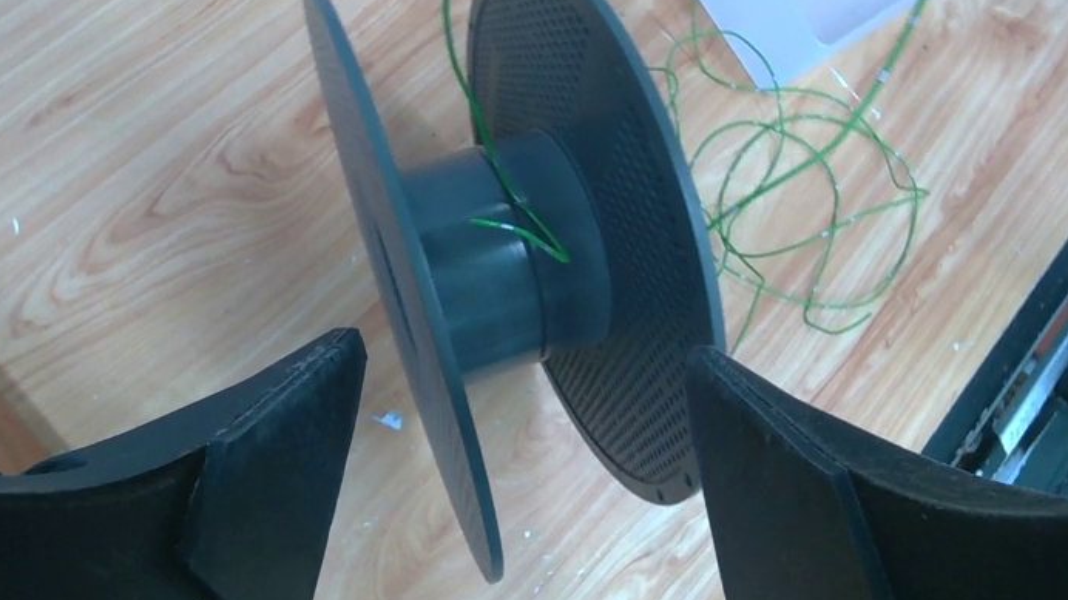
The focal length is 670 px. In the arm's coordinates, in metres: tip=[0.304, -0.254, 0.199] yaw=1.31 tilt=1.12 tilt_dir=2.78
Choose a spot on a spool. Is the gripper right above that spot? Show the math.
Spool: pixel (607, 316)
Where the gripper would land: (485, 375)
Error right in the image ≈ 0.039 m
Error up in the image ≈ 0.019 m
Image right, in the arm's axes = (cos(yaw), sin(yaw)) = (cos(1.31), sin(1.31)) = (0.258, 0.966)
Image up, in the arm's axes = (-sin(yaw), cos(yaw)) = (-0.966, 0.258)
Move = error right * image right + error up * image up = 0.039 * (0.258, 0.966) + 0.019 * (-0.966, 0.258) = (-0.008, 0.043) m
Target = tip + move = (0.304, -0.254) + (-0.008, 0.043) = (0.296, -0.211) m
Distance to move = sqrt((-0.008)^2 + 0.043^2) = 0.044 m
Lined up (within 0.02 m)? 0.044 >= 0.02, so no
